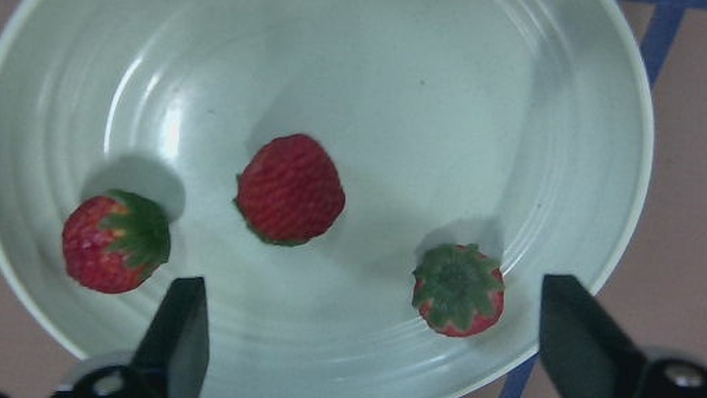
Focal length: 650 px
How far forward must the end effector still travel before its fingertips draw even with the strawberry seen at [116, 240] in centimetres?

3.0 cm

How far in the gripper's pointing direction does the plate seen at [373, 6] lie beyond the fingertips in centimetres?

3.8 cm

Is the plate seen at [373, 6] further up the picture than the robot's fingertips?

Yes

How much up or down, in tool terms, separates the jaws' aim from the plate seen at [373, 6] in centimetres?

Up by 7.0 cm

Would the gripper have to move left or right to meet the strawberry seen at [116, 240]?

Left

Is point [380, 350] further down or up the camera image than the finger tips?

Down

